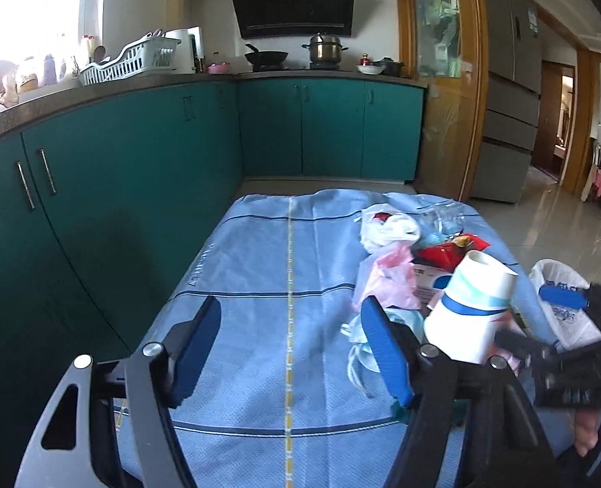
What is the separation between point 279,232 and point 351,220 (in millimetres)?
121

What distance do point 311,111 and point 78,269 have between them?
1.56 meters

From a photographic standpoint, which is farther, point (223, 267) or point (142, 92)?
point (142, 92)

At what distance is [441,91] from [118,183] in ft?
5.60

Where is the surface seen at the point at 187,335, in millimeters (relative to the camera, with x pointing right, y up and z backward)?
(-40, -33, -81)

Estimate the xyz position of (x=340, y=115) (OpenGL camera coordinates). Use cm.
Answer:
(27.0, 84.9, -152.7)

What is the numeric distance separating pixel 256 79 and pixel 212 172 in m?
0.75

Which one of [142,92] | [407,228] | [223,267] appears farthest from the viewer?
[142,92]

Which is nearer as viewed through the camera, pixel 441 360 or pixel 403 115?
pixel 441 360

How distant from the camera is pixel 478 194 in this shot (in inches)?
63.15

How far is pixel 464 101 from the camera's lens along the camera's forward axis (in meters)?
0.98

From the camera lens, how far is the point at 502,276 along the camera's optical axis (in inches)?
5.73

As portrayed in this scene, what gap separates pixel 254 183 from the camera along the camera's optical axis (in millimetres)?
1770

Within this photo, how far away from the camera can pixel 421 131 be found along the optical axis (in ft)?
5.14

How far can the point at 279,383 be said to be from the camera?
0.20m

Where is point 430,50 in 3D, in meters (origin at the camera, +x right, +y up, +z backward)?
(0.914, 1.311, -1.208)

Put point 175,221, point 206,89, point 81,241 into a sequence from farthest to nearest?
point 206,89 > point 175,221 > point 81,241

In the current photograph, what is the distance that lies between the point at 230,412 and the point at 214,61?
2.33 meters

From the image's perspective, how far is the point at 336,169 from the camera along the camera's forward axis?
1758 mm

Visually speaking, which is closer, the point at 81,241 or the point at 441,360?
the point at 441,360

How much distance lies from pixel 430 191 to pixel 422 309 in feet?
5.01

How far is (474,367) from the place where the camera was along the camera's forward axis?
67 mm

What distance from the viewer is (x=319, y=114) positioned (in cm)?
152.9
